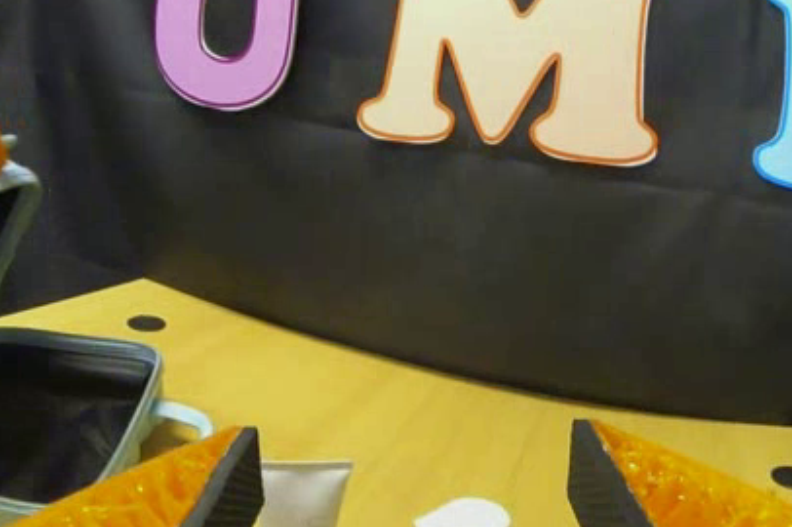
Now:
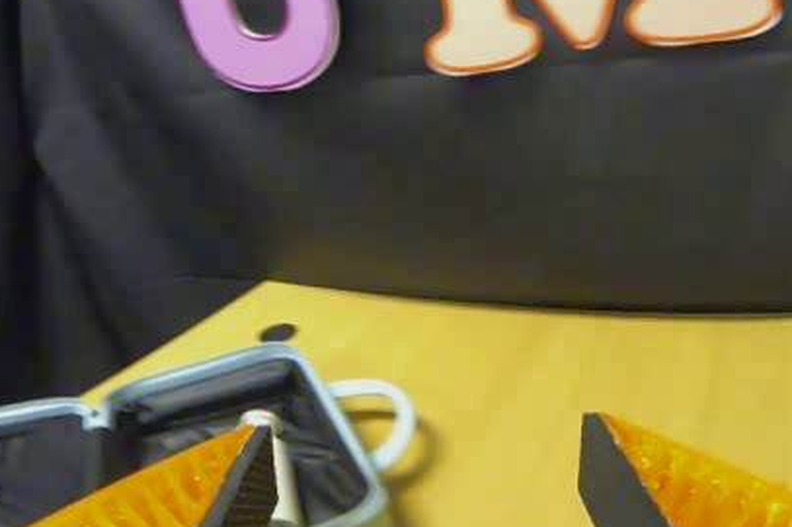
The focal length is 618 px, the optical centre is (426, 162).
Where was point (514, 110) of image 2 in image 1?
[412, 180]
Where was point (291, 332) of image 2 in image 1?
[158, 326]
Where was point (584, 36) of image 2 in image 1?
[490, 132]
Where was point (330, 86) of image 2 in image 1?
[263, 118]
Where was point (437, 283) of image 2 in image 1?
[296, 314]
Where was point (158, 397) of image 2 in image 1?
[29, 346]
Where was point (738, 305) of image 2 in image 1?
[555, 388]
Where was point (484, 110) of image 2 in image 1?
[387, 173]
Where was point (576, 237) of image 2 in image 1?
[429, 299]
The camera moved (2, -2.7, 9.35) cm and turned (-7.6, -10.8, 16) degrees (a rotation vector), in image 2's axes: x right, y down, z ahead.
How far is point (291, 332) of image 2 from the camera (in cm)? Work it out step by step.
Match in image 1: (158, 326)
Lens distortion: too large to triangulate
Depth by eye ≈ 75.3 cm
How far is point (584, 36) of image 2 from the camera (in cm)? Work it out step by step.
Match in image 1: (490, 132)
Lens distortion: too large to triangulate
Depth by eye ≈ 57.9 cm
